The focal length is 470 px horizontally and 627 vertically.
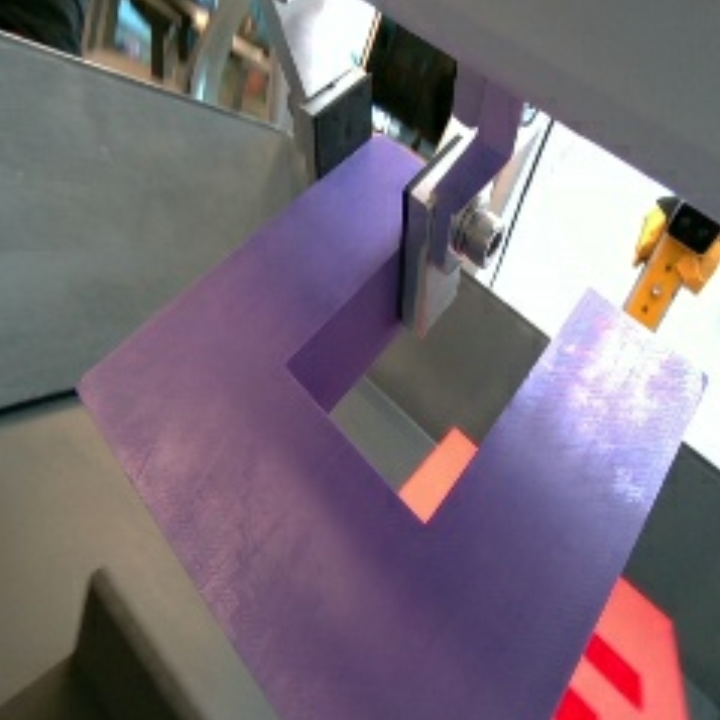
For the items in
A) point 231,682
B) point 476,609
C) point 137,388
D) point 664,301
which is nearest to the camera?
point 476,609

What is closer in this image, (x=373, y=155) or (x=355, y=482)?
(x=355, y=482)

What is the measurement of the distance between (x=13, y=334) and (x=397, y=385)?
397 millimetres

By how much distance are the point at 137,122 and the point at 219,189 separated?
3.88 inches

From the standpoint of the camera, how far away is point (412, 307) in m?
0.179

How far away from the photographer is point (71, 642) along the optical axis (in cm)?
23.7

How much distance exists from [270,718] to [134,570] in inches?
4.11

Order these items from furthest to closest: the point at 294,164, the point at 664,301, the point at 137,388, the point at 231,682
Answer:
the point at 294,164 → the point at 664,301 → the point at 231,682 → the point at 137,388

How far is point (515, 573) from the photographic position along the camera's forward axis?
119mm

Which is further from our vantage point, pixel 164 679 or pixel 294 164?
pixel 294 164

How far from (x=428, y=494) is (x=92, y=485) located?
245 mm

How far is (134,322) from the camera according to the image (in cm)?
40.0

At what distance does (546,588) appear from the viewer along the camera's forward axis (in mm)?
117

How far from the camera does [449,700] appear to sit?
10.6cm

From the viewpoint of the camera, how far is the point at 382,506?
126 mm

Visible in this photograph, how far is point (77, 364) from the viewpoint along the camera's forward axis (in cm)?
35.2

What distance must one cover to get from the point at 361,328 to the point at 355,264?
0.018 m

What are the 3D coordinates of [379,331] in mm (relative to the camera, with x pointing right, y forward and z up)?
(8, 183, 8)

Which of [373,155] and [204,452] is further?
[373,155]

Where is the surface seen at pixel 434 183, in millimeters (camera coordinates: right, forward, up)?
(24, 155, 44)

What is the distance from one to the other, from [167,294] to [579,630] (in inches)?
16.03

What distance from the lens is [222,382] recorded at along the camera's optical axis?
0.470 feet

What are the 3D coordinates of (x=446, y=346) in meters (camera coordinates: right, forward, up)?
(0.105, 0.575, 0.012)
